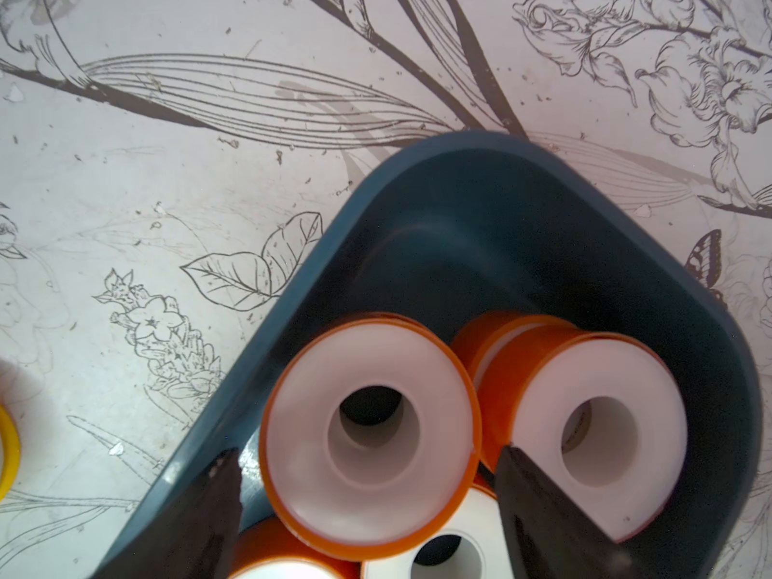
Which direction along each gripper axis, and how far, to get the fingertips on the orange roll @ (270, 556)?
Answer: 4.0 cm to the left, 5.9 cm down, 0.7 cm forward
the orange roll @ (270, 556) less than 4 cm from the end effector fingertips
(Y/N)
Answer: N
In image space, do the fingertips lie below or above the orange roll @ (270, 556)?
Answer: above
